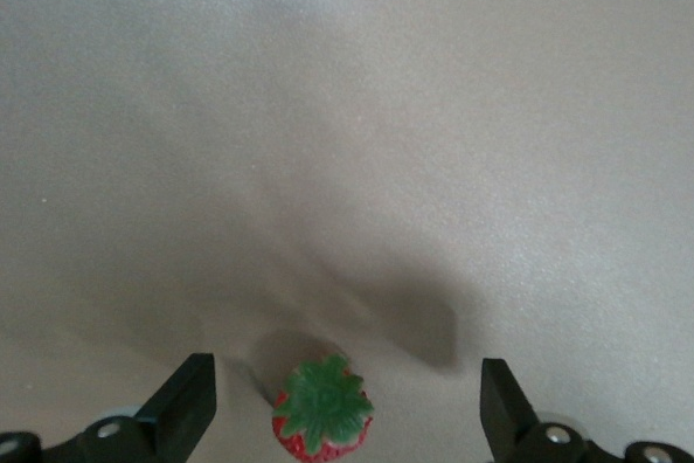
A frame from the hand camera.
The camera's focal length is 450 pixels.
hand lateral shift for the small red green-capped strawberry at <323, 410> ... 0.7 cm left.
